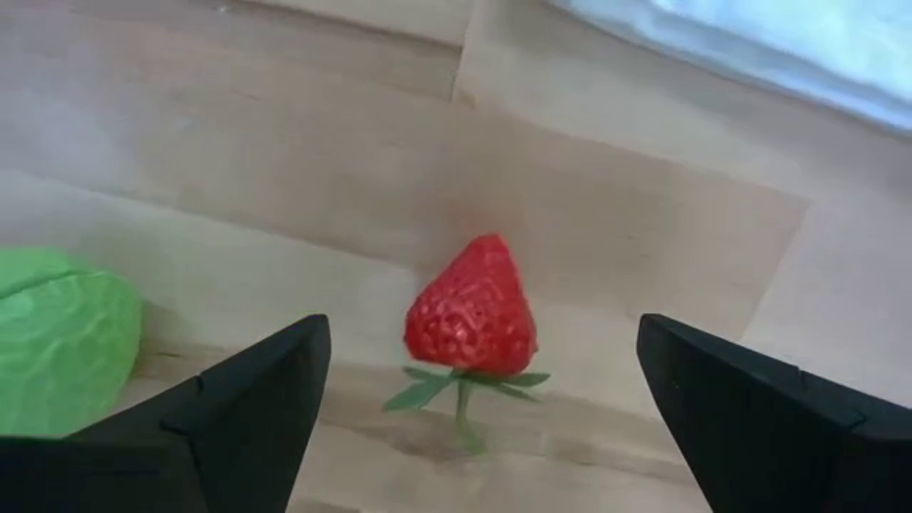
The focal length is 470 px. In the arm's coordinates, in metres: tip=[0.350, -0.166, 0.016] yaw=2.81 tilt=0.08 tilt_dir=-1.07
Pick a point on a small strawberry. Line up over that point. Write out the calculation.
Small strawberry: pixel (470, 321)
Going straight down, the gripper lands at: (498, 334)
Offset right in the picture ≈ -0.006 m
Offset up in the picture ≈ 0.006 m
Picture right, in the arm's axes = (cos(yaw), sin(yaw)) = (cos(2.81), sin(2.81)) = (-0.946, 0.326)
Picture up, in the arm's axes = (-sin(yaw), cos(yaw)) = (-0.326, -0.946)
Move = offset right * picture right + offset up * picture up = -0.006 * (-0.946, 0.326) + 0.006 * (-0.326, -0.946) = (0.004, -0.008) m
Target = tip + move = (0.350, -0.166) + (0.004, -0.008) = (0.354, -0.174) m
Distance to move = sqrt(0.004^2 + (-0.008)^2) = 0.009 m
Lined up before moving (within 0.02 m)? 0.009 < 0.02, so yes
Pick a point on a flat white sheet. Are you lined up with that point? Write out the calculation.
Flat white sheet: pixel (741, 42)
Going straight down, the gripper lands at: (498, 334)
Offset right in the picture ≈ 0.052 m
Offset up in the picture ≈ 0.064 m
Picture right, in the arm's axes = (cos(yaw), sin(yaw)) = (cos(2.81), sin(2.81)) = (-0.946, 0.326)
Picture up, in the arm's axes = (-sin(yaw), cos(yaw)) = (-0.326, -0.946)
Move = offset right * picture right + offset up * picture up = 0.052 * (-0.946, 0.326) + 0.064 * (-0.326, -0.946) = (-0.070, -0.044) m
Target = tip + move = (0.350, -0.166) + (-0.070, -0.044) = (0.280, -0.210) m
Distance to move = sqrt((-0.070)^2 + (-0.044)^2) = 0.083 m
Lined up (within 0.02 m)? 0.083 >= 0.02, so no
